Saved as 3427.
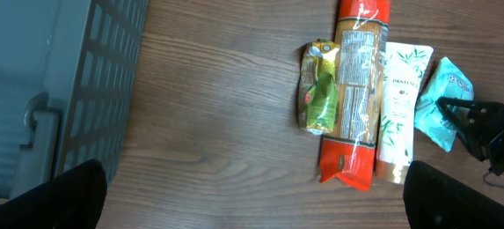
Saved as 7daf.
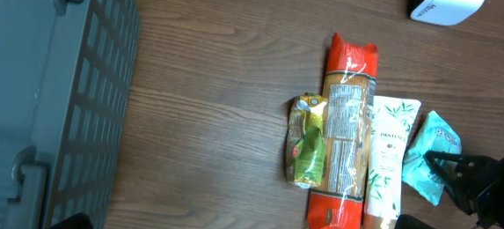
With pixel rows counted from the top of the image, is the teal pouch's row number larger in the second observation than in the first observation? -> yes
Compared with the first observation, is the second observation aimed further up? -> yes
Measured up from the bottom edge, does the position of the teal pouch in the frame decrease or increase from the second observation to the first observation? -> increase
